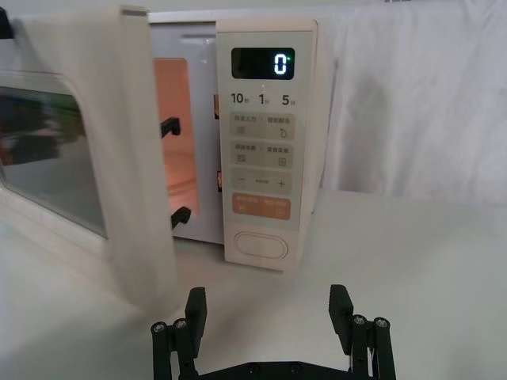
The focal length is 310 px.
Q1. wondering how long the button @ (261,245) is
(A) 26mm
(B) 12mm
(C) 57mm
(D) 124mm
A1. C

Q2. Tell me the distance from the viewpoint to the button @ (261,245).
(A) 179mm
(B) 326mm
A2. B

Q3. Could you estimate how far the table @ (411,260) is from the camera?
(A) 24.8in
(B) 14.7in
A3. B

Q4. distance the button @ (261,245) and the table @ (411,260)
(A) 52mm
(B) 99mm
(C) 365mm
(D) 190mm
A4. D

